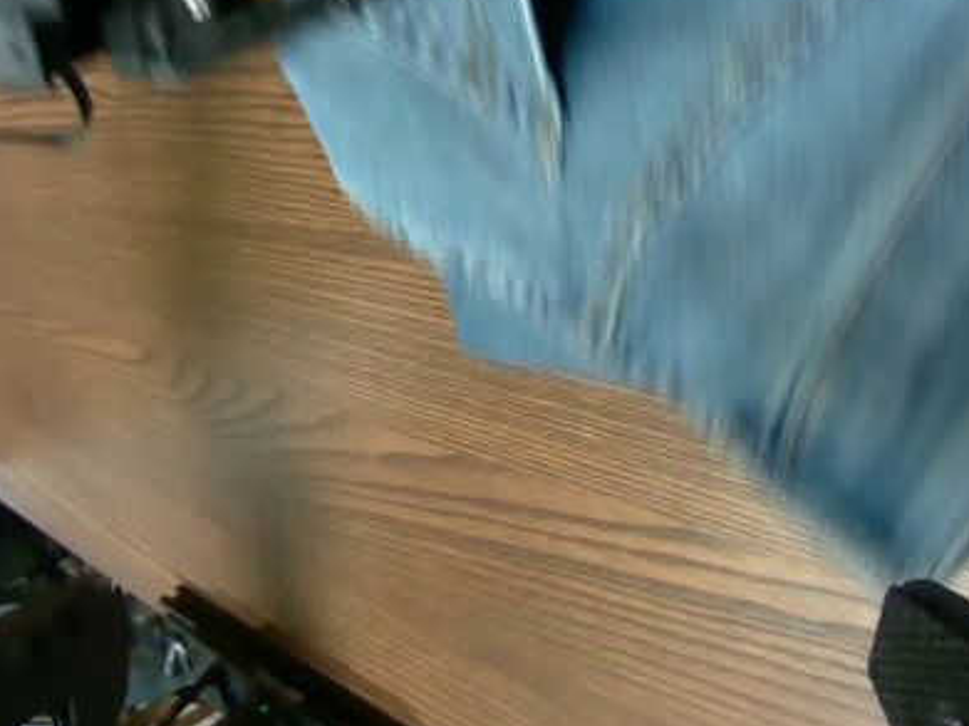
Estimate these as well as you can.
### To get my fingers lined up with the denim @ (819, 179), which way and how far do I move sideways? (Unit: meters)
Right 0.080 meters

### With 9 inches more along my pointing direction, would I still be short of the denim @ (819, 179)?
Nope

